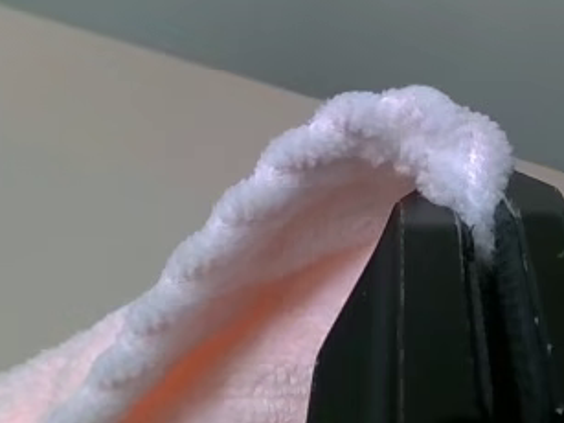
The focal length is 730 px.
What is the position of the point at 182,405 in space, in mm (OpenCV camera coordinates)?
(-13, 26, 102)

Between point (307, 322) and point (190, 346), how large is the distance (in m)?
0.02

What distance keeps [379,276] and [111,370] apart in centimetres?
4.3

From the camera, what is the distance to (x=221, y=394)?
0.10 meters

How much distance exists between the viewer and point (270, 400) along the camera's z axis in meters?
0.10

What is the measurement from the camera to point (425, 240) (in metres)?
0.07

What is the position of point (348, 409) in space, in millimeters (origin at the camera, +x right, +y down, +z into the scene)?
(6, 17, 63)

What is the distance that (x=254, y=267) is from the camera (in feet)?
0.32

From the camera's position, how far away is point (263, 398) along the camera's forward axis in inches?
4.00

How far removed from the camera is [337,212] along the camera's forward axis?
0.310 feet

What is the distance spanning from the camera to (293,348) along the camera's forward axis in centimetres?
10.1

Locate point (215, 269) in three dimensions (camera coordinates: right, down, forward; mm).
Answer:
(-8, 7, 94)

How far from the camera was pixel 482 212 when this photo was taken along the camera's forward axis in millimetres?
79

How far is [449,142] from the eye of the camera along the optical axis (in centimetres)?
8.6

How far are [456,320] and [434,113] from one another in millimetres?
33
